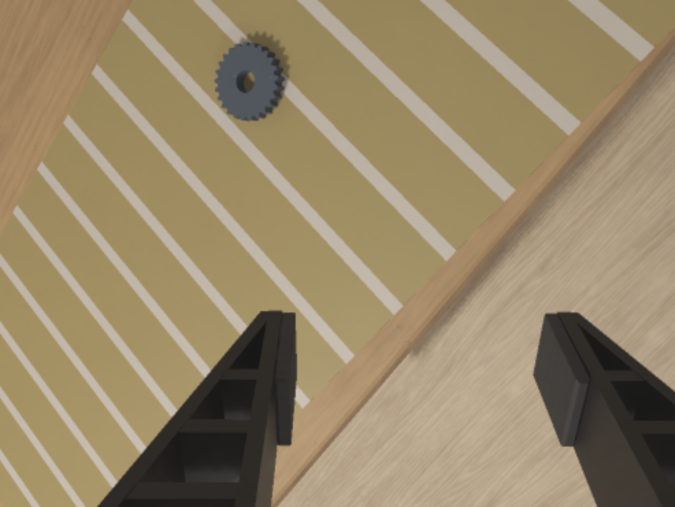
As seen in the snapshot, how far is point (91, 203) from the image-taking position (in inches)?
16.73

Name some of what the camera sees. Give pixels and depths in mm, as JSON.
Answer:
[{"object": "gear", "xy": [262, 88], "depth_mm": 348}]

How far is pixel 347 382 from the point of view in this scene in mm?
356

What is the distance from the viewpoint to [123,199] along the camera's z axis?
1.351 feet

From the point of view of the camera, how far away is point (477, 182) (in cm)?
30.9

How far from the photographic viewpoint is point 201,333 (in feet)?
1.301

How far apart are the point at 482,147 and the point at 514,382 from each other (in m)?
0.721

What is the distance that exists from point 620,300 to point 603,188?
152 mm

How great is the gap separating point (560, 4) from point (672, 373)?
72.2 centimetres

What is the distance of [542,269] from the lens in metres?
0.921

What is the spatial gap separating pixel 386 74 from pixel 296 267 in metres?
0.112

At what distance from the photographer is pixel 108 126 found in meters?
0.410

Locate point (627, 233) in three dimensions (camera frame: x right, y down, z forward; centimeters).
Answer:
(38.2, -2.6, 86.6)

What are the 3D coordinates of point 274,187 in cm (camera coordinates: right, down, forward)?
(-3.4, -3.6, 36.1)

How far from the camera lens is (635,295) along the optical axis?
34.26 inches
